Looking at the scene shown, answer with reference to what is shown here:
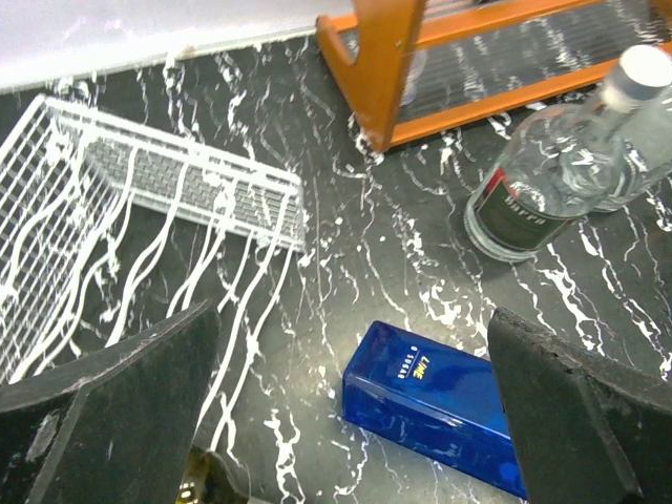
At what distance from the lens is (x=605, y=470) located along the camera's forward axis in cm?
7.6

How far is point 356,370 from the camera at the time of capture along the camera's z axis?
306mm

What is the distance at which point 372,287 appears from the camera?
452mm

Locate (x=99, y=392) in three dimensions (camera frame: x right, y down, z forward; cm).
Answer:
(-4.3, 2.5, 8.4)

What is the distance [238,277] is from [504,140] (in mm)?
340

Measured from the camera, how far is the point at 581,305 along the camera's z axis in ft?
1.493

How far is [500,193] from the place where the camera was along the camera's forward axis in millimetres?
387

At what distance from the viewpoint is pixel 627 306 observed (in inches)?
17.98

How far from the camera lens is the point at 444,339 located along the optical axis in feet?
1.430

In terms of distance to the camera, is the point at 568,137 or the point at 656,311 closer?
the point at 568,137

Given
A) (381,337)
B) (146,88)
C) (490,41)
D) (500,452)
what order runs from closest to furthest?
1. (500,452)
2. (381,337)
3. (146,88)
4. (490,41)

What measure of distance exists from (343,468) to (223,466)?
0.106m

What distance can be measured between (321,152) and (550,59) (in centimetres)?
33.2

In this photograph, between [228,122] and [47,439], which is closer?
[47,439]

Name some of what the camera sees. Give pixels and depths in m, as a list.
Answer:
- rack [77, 211]: 0.465 m

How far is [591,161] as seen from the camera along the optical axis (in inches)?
13.08

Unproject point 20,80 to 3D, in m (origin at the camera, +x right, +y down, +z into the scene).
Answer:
(-0.351, -0.191, 0.518)

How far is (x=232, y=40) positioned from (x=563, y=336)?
50.3cm
